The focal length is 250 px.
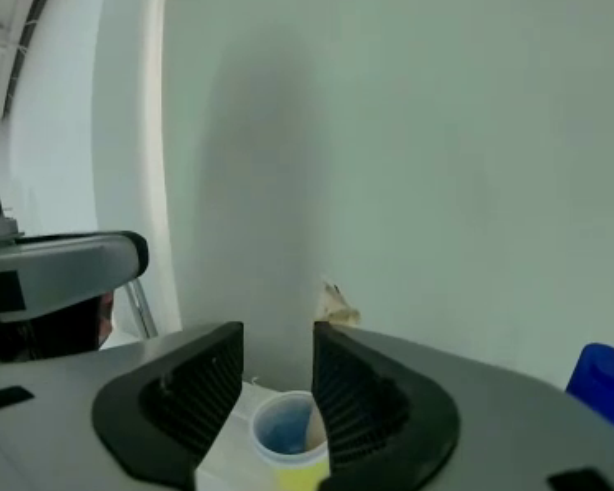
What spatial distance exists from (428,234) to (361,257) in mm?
102

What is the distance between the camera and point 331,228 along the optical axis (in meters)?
0.383

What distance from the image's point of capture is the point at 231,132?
0.413 m

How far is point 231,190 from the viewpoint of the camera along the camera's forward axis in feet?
1.448

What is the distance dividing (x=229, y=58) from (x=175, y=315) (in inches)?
24.10

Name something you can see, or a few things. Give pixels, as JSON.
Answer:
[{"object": "small round cup", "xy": [288, 425]}]

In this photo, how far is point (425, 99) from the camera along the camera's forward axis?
0.936 feet

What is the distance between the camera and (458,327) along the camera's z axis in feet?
1.134

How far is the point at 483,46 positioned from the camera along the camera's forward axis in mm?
234

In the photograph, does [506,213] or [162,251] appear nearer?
[506,213]

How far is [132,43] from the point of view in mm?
389

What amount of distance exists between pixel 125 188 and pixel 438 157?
59.2 centimetres

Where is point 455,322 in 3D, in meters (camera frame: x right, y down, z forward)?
(0.217, 0.118, 0.346)

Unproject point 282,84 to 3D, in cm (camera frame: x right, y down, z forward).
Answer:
(-3.7, -26.3, 35.3)

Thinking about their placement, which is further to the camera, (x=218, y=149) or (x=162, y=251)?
(x=162, y=251)

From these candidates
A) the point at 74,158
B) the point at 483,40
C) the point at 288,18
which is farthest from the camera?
the point at 74,158

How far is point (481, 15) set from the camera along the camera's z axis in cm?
21.8

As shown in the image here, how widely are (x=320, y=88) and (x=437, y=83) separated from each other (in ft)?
0.560
